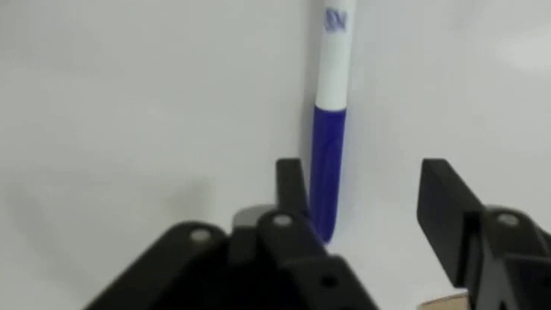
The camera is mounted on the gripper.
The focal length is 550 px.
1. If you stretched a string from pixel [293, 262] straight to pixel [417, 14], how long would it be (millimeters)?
Approximately 136 mm.
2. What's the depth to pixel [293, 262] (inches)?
Approximately 4.1 in.
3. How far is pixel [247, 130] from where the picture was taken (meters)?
Approximately 0.227 m.
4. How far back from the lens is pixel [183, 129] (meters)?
Approximately 0.225 m.
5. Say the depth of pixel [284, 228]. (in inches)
Approximately 4.9 in.
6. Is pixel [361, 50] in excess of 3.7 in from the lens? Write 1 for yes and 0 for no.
1
